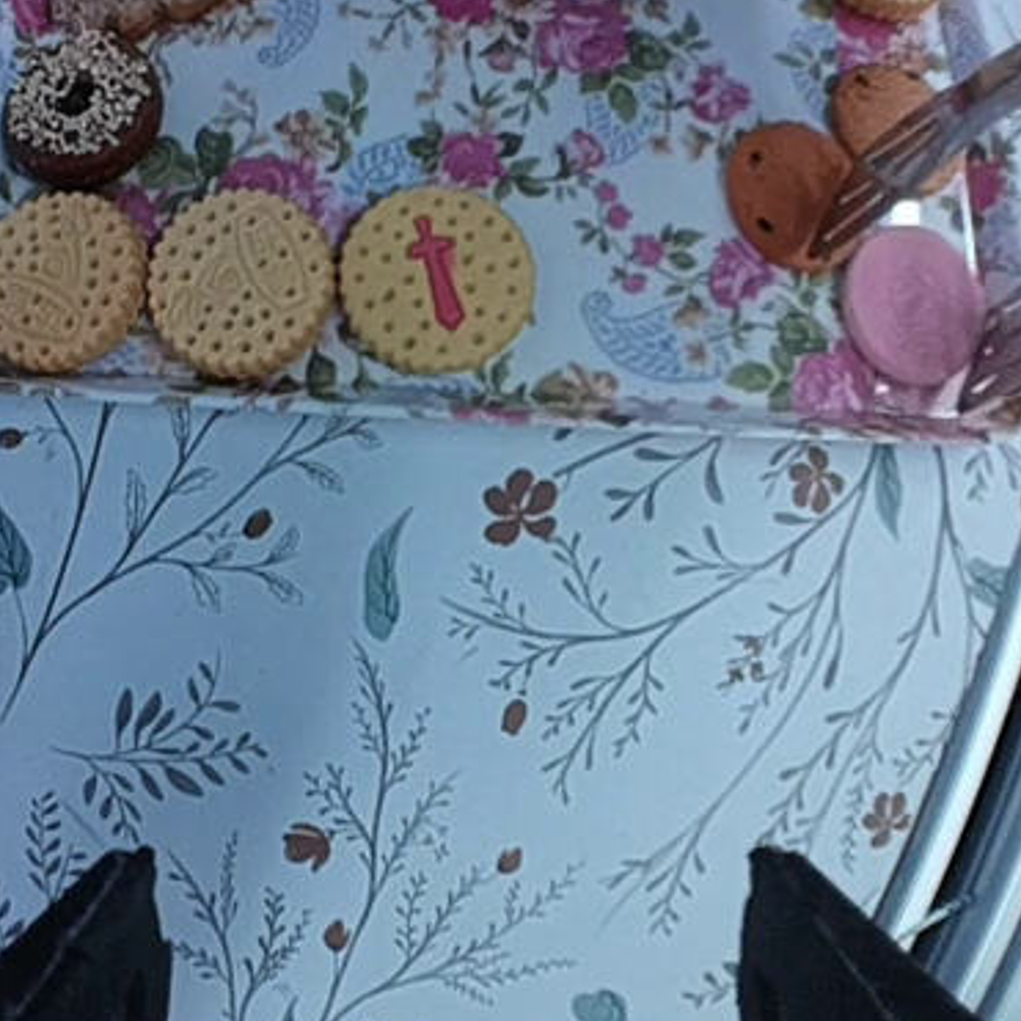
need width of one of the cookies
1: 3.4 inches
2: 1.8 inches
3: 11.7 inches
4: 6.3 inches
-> 2
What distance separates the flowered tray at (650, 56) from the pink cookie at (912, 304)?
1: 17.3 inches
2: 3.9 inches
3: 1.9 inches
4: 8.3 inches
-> 2
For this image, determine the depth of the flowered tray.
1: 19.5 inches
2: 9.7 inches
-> 2
